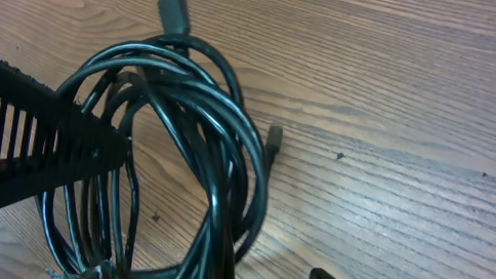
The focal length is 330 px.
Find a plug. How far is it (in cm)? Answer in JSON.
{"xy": [174, 4], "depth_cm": 38.0}
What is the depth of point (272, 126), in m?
0.30
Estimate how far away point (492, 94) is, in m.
0.25
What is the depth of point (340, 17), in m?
0.31
